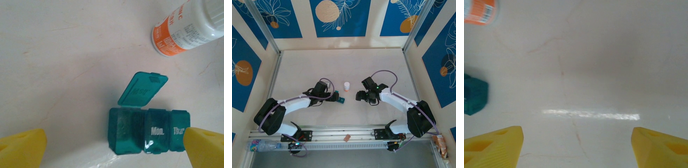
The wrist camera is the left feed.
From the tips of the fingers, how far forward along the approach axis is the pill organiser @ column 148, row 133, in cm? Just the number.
2.2
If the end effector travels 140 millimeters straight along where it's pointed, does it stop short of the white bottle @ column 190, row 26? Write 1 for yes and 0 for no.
0
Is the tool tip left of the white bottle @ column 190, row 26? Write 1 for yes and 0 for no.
1
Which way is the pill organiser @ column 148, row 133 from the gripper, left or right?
right
